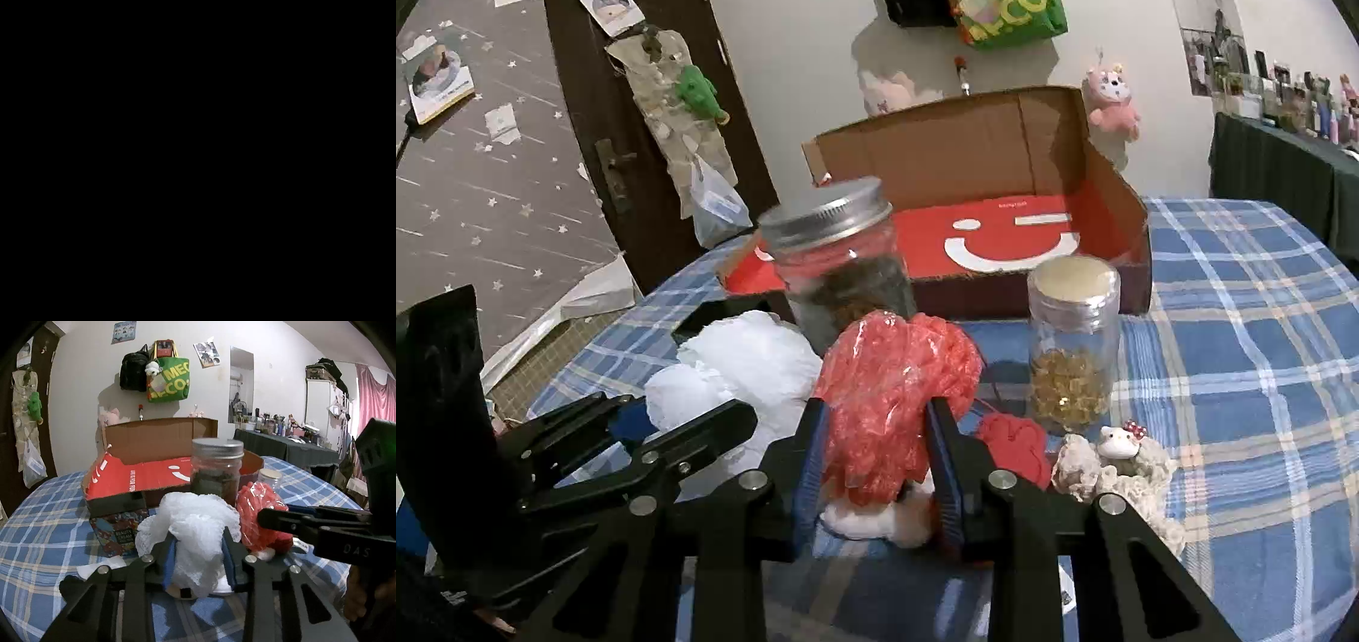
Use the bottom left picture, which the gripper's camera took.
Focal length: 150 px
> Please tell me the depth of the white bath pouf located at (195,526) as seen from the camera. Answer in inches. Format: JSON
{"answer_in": 4.0}
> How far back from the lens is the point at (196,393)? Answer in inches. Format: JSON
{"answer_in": 44.6}
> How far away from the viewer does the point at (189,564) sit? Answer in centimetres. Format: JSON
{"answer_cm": 9.9}
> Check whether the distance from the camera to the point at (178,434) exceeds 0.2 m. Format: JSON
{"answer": true}
